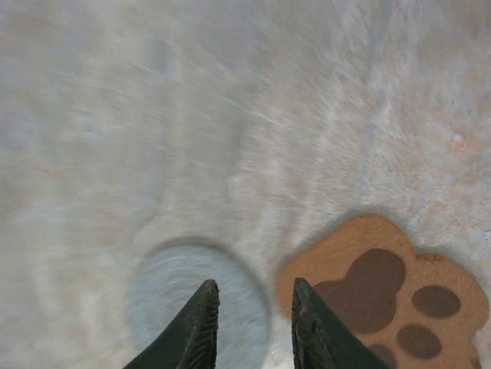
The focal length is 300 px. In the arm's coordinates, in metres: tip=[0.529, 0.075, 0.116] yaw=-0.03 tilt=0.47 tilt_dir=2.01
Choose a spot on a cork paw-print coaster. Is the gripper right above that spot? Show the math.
Cork paw-print coaster: at (416, 309)
Spot straight below the gripper: (290, 231)
Offset right in the image ≈ 0.074 m
Offset up in the image ≈ -0.043 m
Image right, in the arm's axes = (cos(yaw), sin(yaw)) = (cos(-0.03), sin(-0.03)) = (1.000, -0.030)
Image up, in the arm's axes = (-sin(yaw), cos(yaw)) = (0.030, 1.000)
Move = offset right × image right + offset up × image up = 0.074 × (1.000, -0.030) + (-0.043) × (0.030, 1.000) = (0.073, -0.045) m
New position = tip + move = (0.529, 0.075) + (0.073, -0.045) = (0.602, 0.030) m
Distance to move = √(0.073² + (-0.045)²) = 0.086 m
Lined up (within 0.02 m)? 0.086 ≥ 0.02, so no
